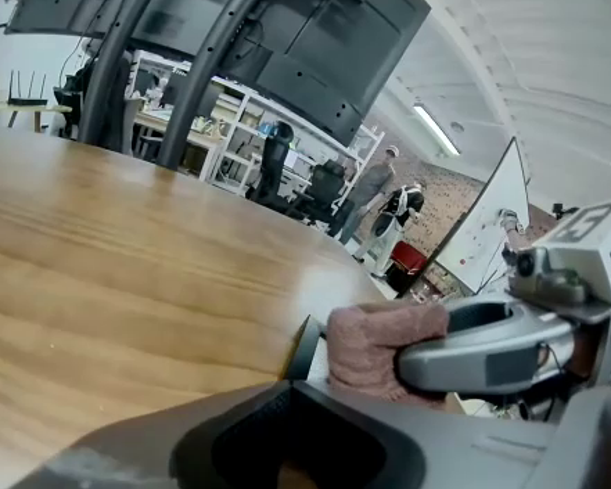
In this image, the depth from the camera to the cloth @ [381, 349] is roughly 107 mm.
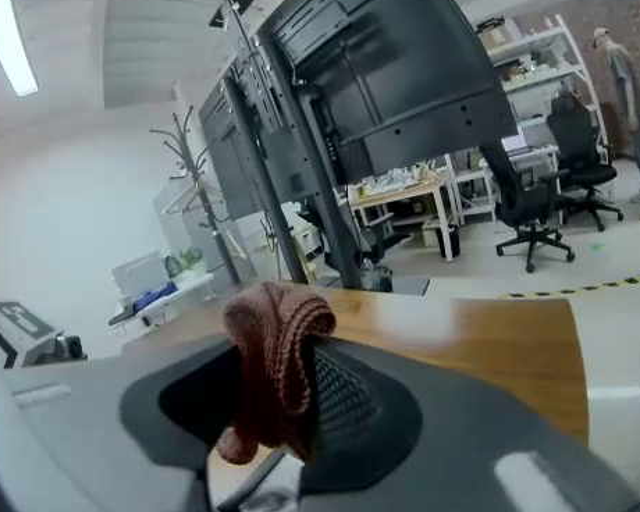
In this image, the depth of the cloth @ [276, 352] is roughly 93 mm.
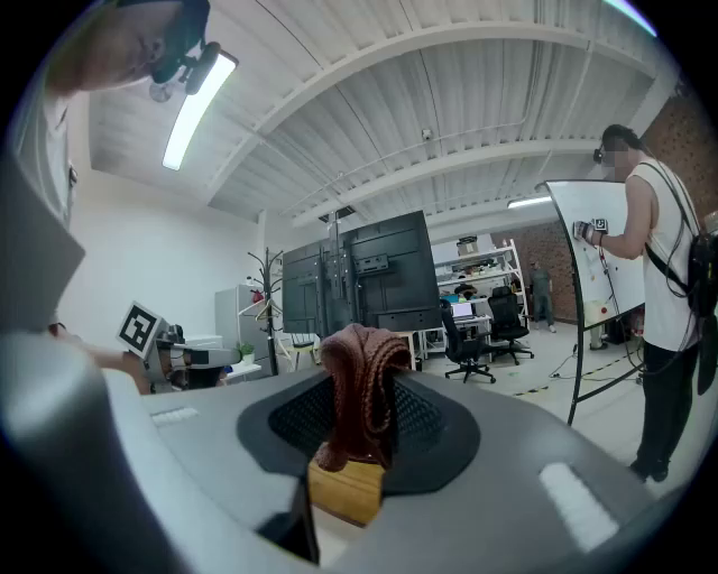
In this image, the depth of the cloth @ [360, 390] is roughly 94 mm.
